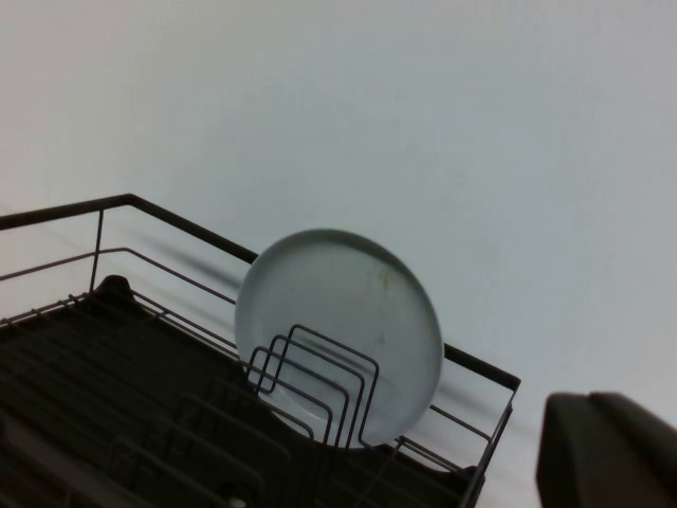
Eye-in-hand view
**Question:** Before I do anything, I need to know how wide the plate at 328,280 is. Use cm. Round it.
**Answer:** Close to 17 cm.

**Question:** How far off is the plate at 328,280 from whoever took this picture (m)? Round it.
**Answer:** 0.55 m or so.

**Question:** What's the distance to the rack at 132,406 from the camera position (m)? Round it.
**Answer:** Its depth is about 0.52 m.

